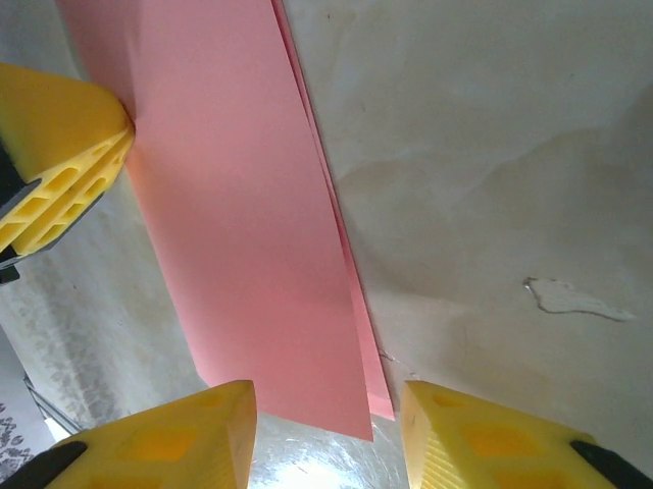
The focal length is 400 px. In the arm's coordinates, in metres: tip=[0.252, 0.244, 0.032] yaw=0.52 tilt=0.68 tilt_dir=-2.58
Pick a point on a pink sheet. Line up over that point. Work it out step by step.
Pink sheet: pixel (228, 167)
Spot straight below the gripper: (382, 347)
Offset right in the image ≈ -0.055 m
Offset up in the image ≈ 0.042 m
Image right, in the arm's axes = (cos(yaw), sin(yaw)) = (cos(0.52), sin(0.52)) = (0.868, 0.497)
Image up, in the arm's axes = (-sin(yaw), cos(yaw)) = (-0.497, 0.868)
Move = offset right × image right + offset up × image up = -0.055 × (0.868, 0.497) + 0.042 × (-0.497, 0.868) = (-0.069, 0.009) m
Target = tip + move = (0.252, 0.244) + (-0.069, 0.009) = (0.183, 0.253) m
Distance to move = √((-0.069)² + 0.009²) = 0.070 m
Lined up before the move (within 0.02 m)? 0.070 ≥ 0.02, so no
